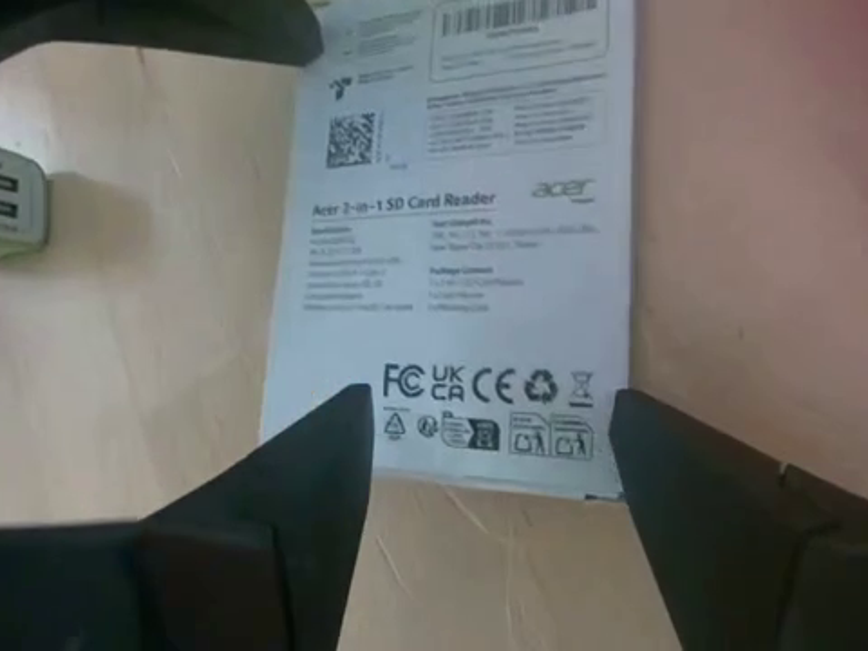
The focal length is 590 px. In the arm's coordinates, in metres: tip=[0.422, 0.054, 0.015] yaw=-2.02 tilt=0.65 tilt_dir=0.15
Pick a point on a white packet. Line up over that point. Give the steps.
White packet: pixel (465, 235)
Spot straight below the gripper: (521, 421)
Offset right in the image ≈ -0.012 m
Offset up in the image ≈ 0.039 m
Image right, in the arm's axes = (cos(yaw), sin(yaw)) = (cos(-2.02), sin(-2.02)) = (-0.434, -0.901)
Image up, in the arm's axes = (-sin(yaw), cos(yaw)) = (0.901, -0.434)
Move = offset right · image right + offset up · image up = -0.012 · (-0.434, -0.901) + 0.039 · (0.901, -0.434) = (0.040, -0.006) m
Target = tip + move = (0.422, 0.054) + (0.040, -0.006) = (0.462, 0.048) m
Length of the move = √(0.040² + (-0.006)²) = 0.040 m
Lined up to begin with (within 0.02 m)? 0.040 ≥ 0.02, so no
